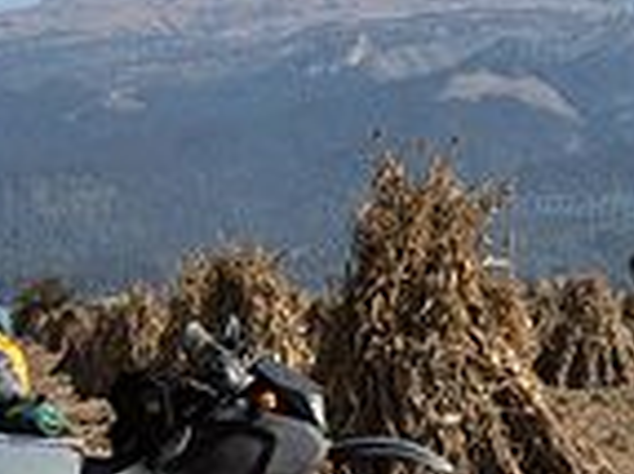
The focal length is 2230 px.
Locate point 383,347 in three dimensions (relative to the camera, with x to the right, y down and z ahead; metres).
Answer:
(0.48, 0.80, 16.18)

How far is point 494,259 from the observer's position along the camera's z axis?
16.6 m

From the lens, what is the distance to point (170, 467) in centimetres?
825

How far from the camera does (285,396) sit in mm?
8306

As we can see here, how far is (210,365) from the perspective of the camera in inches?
323

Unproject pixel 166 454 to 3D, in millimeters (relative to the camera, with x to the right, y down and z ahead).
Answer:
(-538, 788, 8249)

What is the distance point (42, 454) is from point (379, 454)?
1223 millimetres

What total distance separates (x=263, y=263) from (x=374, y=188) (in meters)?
2.95

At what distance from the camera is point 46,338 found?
6354 centimetres

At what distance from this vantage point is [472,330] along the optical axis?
53.7ft

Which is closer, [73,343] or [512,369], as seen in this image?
[512,369]

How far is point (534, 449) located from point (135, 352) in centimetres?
1795

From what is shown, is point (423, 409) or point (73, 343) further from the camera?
point (73, 343)

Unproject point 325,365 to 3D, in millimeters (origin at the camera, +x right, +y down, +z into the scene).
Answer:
(70, 952, 16683)

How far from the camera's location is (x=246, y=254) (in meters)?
19.5

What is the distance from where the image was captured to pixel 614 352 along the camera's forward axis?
34.2m

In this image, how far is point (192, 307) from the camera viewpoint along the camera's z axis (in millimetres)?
19998

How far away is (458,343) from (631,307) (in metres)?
27.0

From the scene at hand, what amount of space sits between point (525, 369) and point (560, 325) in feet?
59.0

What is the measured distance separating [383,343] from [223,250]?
13.0ft
